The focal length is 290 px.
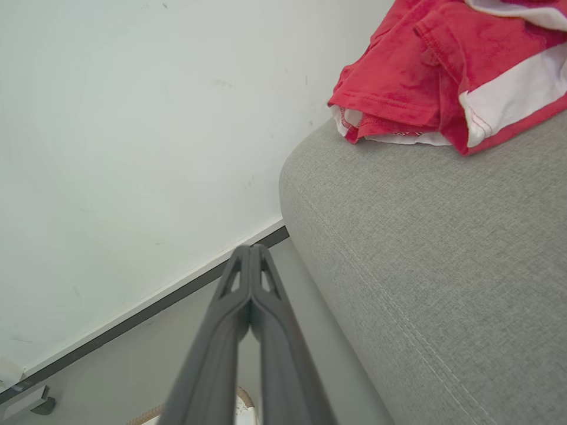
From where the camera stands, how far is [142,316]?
0.826 metres

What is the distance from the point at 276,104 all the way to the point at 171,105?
0.741ft

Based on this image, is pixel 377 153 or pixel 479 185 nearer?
pixel 479 185

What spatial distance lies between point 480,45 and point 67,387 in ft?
3.871

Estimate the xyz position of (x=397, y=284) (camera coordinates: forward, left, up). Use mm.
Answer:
(219, -84, -54)

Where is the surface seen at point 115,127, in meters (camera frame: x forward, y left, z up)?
(0.580, 0.354, 0.180)

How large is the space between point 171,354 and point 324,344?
16.31 inches

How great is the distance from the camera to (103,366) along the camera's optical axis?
0.768 m

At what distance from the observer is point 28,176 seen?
1.859 feet

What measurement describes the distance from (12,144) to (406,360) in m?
0.766

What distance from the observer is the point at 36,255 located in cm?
65.0

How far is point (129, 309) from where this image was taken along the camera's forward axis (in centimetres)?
80.1

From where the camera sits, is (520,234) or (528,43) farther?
(528,43)

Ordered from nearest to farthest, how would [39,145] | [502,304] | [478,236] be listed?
[502,304] → [478,236] → [39,145]

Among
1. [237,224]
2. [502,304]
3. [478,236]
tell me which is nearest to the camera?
[502,304]

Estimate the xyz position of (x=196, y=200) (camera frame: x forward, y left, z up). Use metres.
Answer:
(0.708, 0.220, 0.031)

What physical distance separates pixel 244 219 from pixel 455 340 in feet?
2.094

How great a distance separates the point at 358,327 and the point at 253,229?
569 millimetres

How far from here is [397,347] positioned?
8.15 inches

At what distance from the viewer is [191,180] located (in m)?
0.681

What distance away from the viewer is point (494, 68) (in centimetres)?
22.5

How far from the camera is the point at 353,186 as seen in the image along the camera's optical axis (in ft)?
1.004

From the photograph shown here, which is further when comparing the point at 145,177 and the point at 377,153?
the point at 145,177
